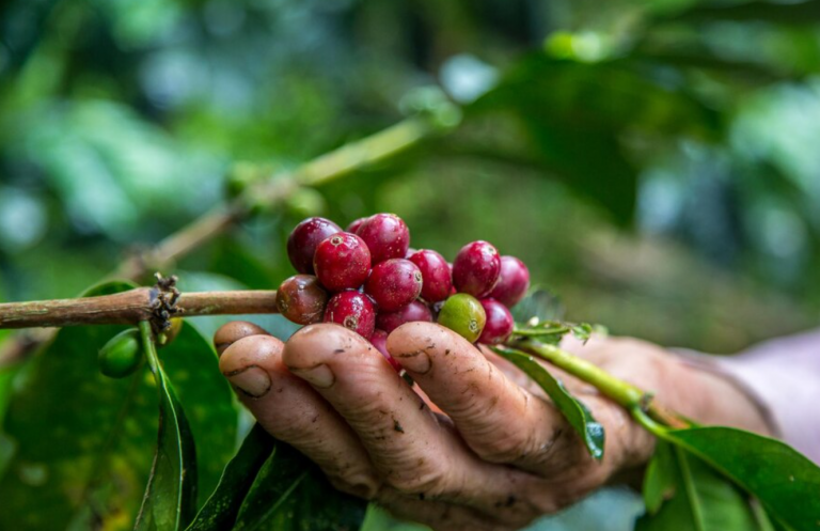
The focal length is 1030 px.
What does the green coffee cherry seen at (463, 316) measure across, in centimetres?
The green coffee cherry seen at (463, 316): about 1.2 centimetres.
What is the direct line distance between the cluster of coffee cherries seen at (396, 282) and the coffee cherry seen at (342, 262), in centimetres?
I get 1.5 centimetres.
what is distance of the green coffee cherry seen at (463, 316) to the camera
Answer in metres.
Looks like 0.261 metres.
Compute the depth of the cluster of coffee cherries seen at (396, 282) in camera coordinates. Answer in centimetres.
25.6 centimetres or so.
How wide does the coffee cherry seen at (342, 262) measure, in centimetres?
It's about 1.4 centimetres across.
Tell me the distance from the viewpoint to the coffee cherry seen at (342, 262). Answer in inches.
Around 10.0 inches.
